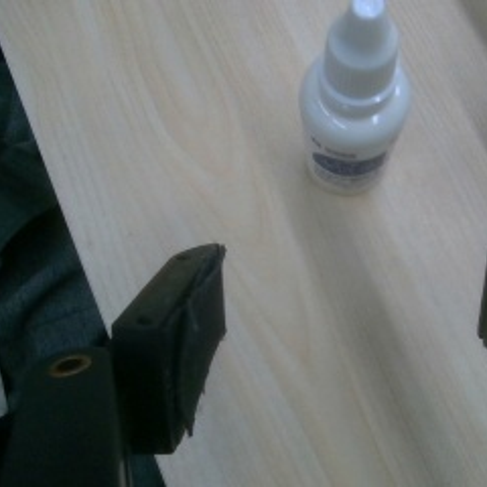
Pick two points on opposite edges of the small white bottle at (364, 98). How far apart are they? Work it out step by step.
Actual span ≈ 2.8 cm
Opposite edges: (307, 75), (405, 116)
Span in pixels = sqrt((405 - 307)^2 + (116 - 75)^2) = 106 px
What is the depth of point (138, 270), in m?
0.162
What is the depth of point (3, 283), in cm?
22.7
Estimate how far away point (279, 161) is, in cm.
16.8
